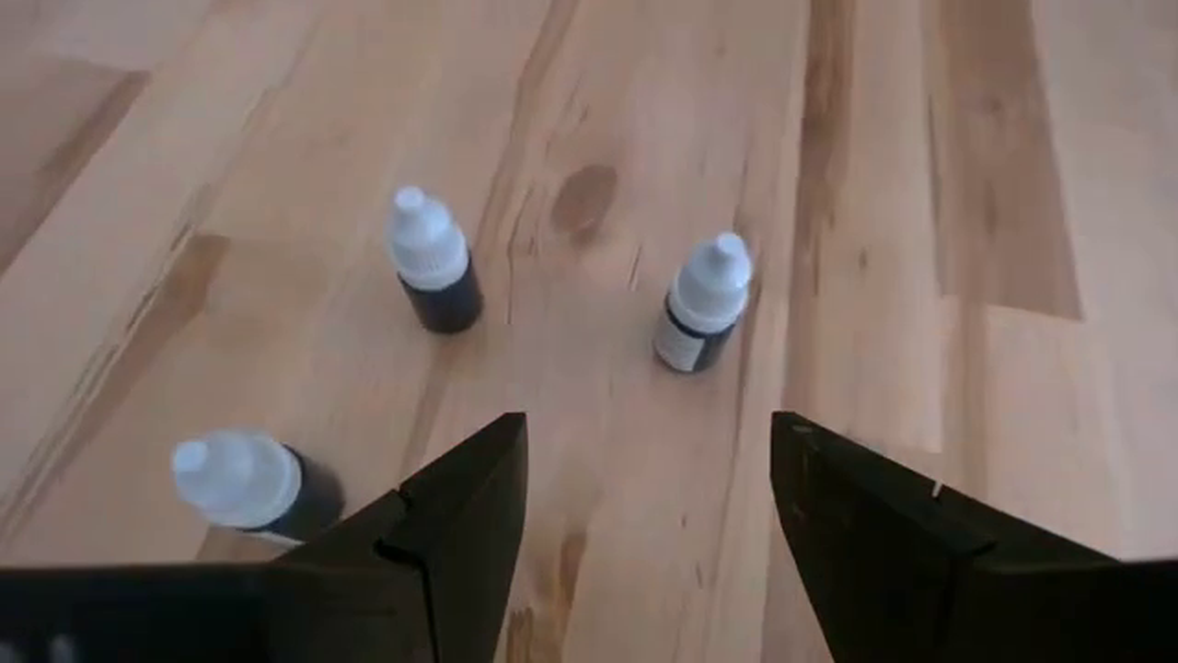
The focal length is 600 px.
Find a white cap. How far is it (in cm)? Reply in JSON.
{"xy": [424, 236], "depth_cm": 13.2}
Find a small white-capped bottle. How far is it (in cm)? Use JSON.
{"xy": [705, 302], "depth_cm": 13.7}
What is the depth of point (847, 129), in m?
0.207
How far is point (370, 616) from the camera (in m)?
0.047
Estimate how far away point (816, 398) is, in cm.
16.6
